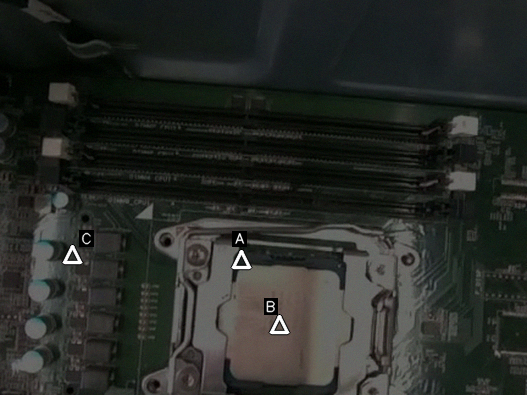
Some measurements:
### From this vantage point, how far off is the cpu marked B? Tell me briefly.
Close to 178 mm.

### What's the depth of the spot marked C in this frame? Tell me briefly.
About 182 mm from the camera.

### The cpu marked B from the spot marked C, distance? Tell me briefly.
Somewhere around 84 mm.

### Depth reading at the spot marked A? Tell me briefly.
Close to 184 mm.

